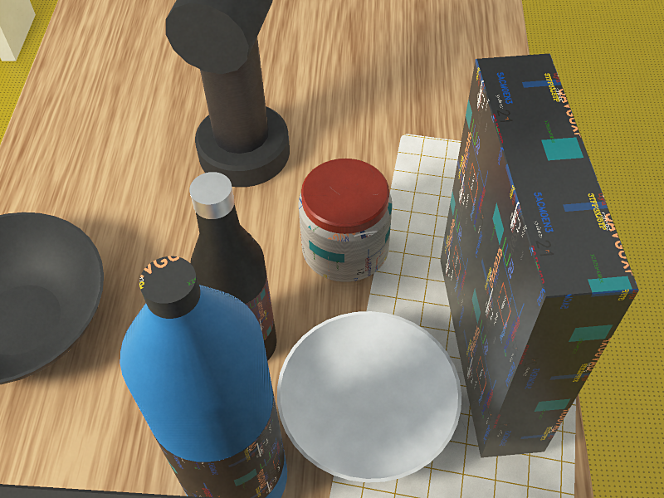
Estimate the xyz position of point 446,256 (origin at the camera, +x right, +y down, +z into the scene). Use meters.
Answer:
(0.112, 0.008, 0.748)

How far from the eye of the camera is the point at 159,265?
1.360 ft

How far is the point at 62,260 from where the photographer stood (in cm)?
77.3

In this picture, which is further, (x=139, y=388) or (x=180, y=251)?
(x=180, y=251)

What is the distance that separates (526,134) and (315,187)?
0.25m

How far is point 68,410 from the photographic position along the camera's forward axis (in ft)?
2.30

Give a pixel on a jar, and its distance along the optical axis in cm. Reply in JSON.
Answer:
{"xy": [345, 219], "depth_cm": 70.0}

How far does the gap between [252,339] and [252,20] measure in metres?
0.34

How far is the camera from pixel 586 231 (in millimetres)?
477

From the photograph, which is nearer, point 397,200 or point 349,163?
point 349,163

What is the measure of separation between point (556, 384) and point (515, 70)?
229 millimetres

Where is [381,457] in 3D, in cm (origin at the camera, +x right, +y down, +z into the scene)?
(4.2, 18.0, 66.2)

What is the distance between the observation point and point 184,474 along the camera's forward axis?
546mm

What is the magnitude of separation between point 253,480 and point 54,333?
0.940 feet

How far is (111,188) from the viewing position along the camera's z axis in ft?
2.79

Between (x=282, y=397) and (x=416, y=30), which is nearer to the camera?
(x=282, y=397)

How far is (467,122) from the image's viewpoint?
2.009ft

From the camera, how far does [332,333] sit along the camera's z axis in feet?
2.31
